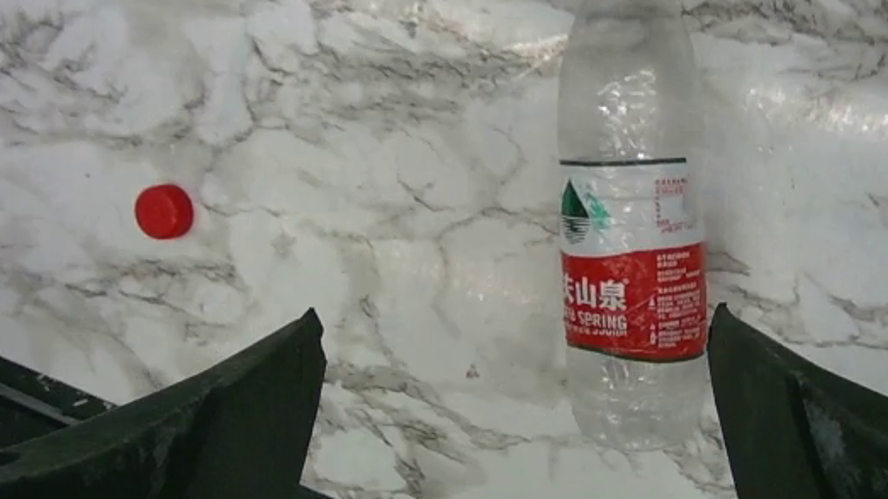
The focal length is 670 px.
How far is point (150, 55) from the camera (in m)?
0.379
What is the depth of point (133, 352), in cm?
41.5
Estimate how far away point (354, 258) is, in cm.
37.0
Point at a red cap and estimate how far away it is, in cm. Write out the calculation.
Pixel: (163, 209)
Edges: (134, 212), (194, 212)
Size in pixels = 194 − 134 = 60 px
Actual size ≈ 3.5 cm
Distance = focal length × actual size / size in pixels = 670 × 3.5 / 60 = 39.1 cm
